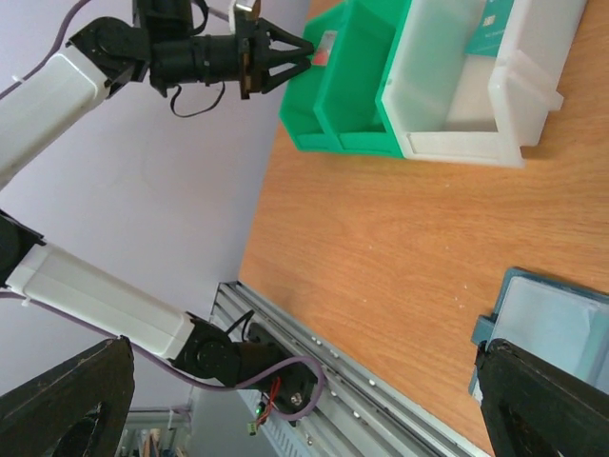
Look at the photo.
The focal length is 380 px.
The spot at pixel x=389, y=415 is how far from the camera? The spot at pixel x=389, y=415 sits about 36.9 centimetres away.
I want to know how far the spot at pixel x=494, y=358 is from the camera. About 8.5 centimetres from the camera.
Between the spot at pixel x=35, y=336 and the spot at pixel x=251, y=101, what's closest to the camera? The spot at pixel x=35, y=336 sits closer.
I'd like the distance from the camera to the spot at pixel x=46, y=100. It's about 38.0 centimetres away.
